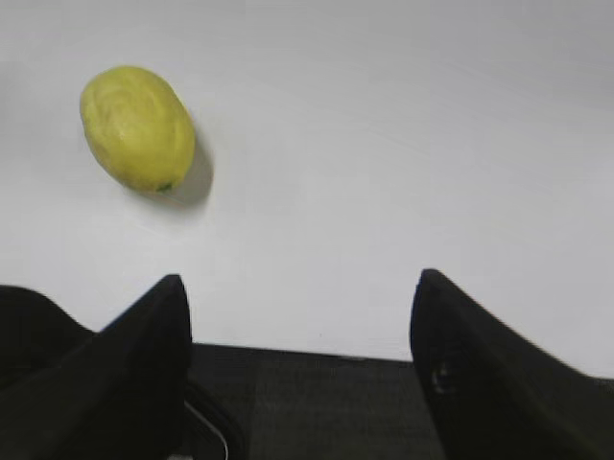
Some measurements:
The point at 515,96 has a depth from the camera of 34.8 cm.
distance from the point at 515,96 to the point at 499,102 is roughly 1.4 cm
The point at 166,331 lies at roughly 10.1 cm from the camera.
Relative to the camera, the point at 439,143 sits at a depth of 33.5 cm.
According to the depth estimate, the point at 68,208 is 30.9 cm from the camera.
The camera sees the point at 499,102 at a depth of 34.6 cm.
